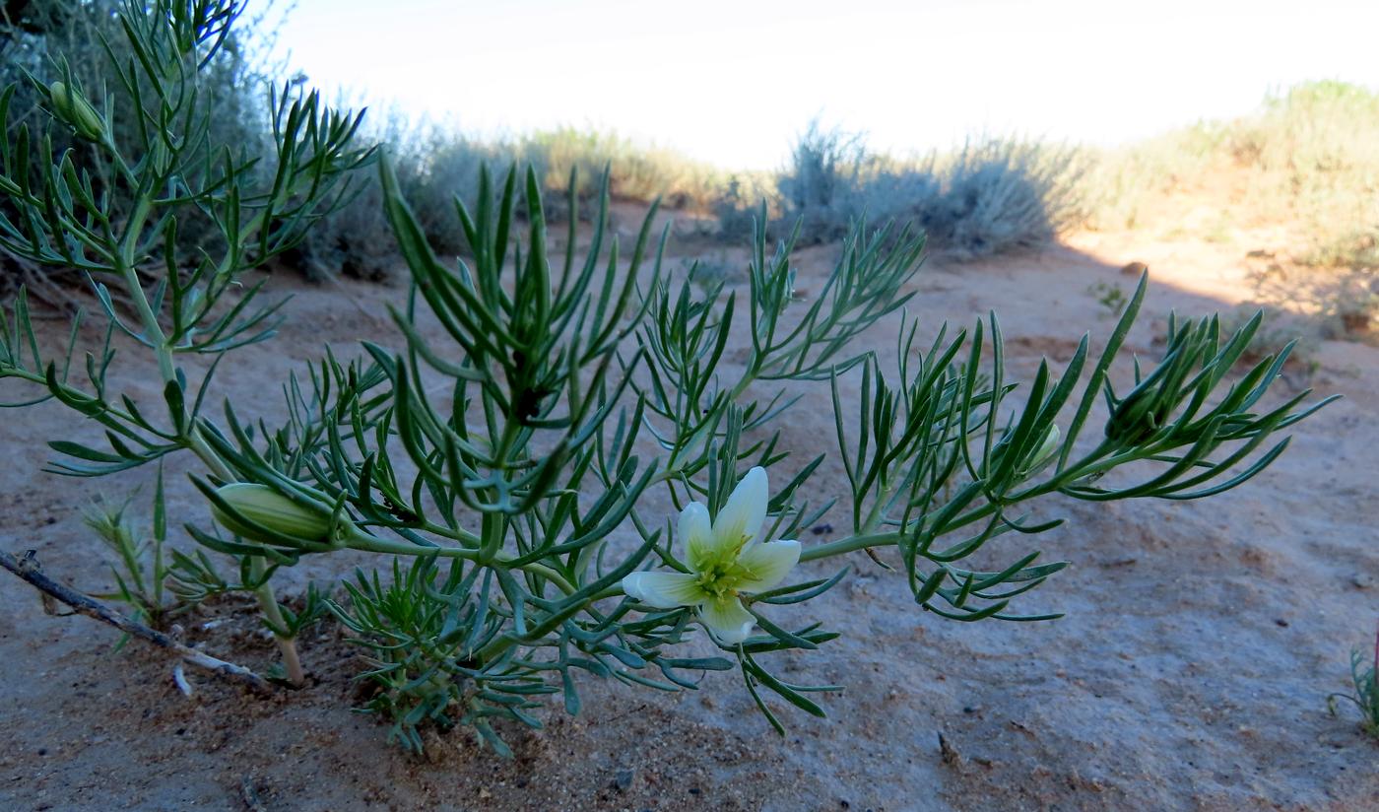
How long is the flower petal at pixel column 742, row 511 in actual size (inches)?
0.7 inches
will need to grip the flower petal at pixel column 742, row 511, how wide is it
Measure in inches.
0.3 inches
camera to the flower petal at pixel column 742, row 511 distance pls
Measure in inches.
8.1 inches
